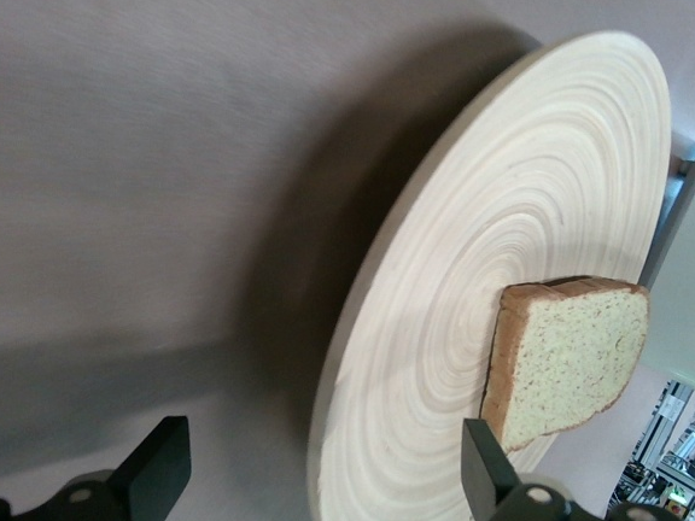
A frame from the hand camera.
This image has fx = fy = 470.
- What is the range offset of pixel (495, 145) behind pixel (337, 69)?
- 3.0 centimeters.
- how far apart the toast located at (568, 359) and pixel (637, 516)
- 19.7 centimeters.
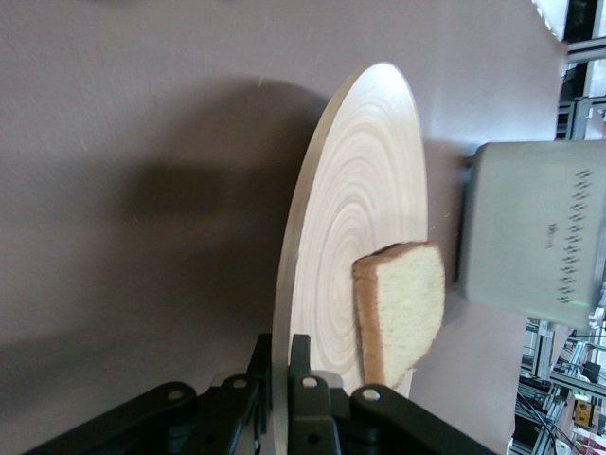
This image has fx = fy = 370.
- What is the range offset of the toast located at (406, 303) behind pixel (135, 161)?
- 11.0 centimeters.
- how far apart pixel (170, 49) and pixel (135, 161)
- 6.3 centimeters.
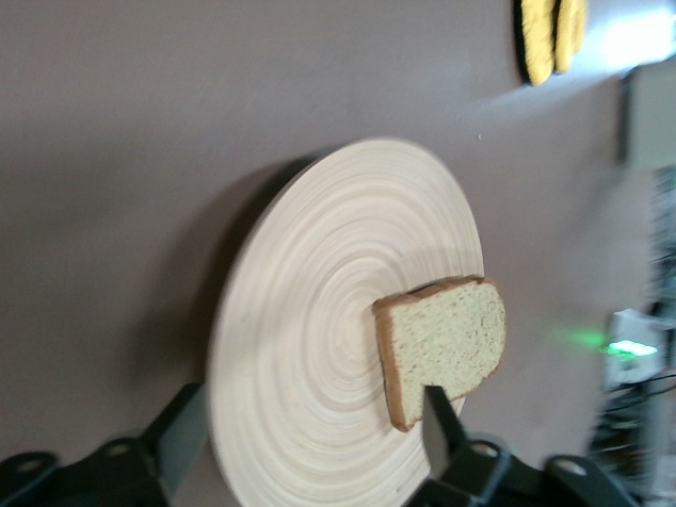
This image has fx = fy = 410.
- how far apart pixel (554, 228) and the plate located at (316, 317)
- 55.7 centimeters.
